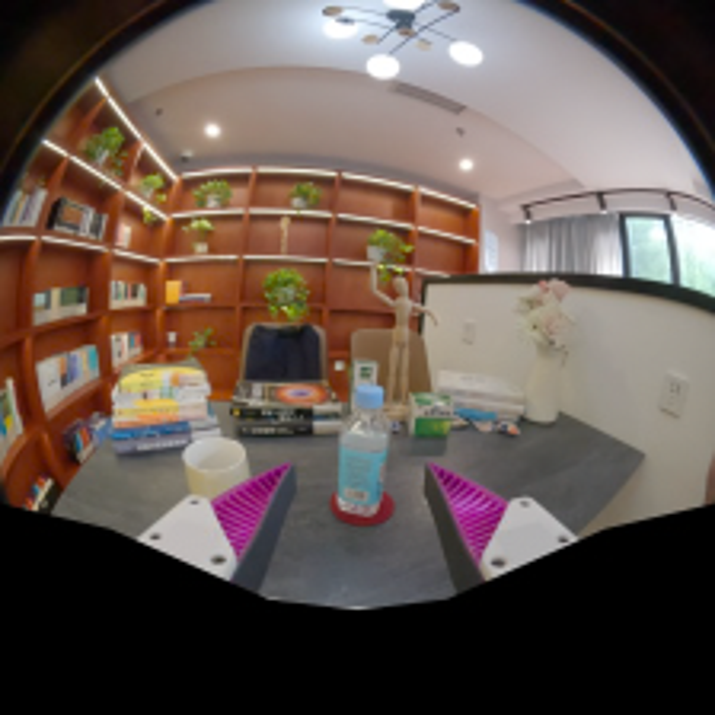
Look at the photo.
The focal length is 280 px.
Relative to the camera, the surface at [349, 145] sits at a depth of 6.3 ft.
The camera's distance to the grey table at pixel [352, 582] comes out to 0.7 ft.
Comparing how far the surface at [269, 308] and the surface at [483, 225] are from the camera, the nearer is the surface at [269, 308].
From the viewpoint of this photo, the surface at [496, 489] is 1.2 ft away.
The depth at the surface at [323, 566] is 0.7 ft.
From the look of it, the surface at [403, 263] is 8.7 ft from the camera.
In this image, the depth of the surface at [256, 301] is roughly 8.0 ft.
